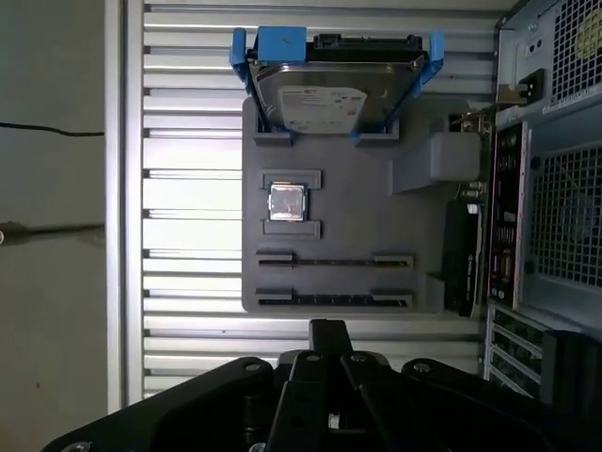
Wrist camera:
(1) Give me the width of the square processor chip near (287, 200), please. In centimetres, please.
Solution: 3 cm
